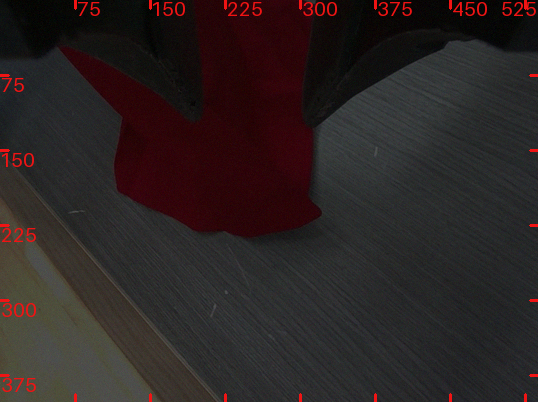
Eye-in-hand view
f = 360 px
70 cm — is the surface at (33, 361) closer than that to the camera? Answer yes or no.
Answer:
Yes
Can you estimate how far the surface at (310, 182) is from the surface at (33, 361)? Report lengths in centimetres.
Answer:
30 cm
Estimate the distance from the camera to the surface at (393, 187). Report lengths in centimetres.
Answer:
25 cm
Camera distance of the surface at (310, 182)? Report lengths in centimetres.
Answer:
26 cm
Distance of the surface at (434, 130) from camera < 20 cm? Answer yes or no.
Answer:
No
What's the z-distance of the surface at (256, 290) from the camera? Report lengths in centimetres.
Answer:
26 cm
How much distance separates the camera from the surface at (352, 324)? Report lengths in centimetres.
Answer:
23 cm
